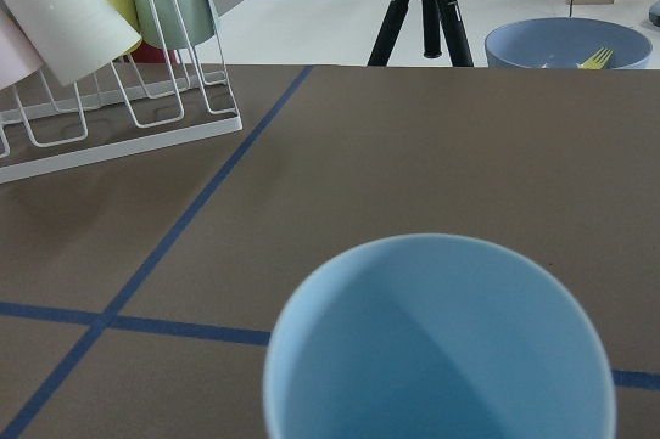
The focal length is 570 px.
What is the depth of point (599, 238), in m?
0.370
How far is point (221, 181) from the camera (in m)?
0.457
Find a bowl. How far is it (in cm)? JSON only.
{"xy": [561, 41], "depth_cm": 76.3}
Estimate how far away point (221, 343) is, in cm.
31.5
